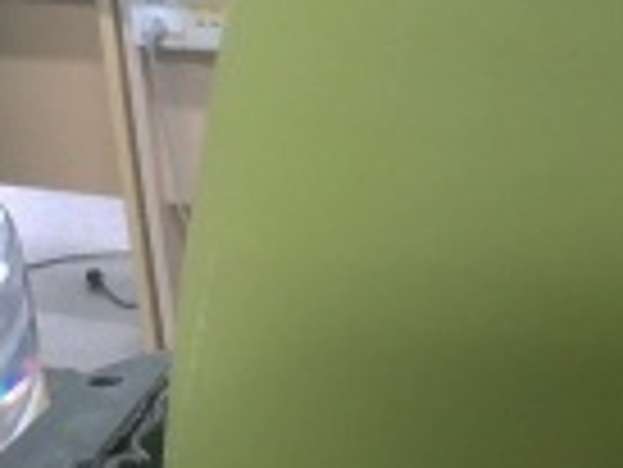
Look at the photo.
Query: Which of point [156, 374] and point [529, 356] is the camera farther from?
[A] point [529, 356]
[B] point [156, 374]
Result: B
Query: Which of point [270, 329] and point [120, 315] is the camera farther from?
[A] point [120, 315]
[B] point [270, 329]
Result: A
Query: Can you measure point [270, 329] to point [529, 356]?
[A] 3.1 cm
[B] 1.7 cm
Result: B
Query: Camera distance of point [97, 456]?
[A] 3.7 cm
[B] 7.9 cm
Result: B
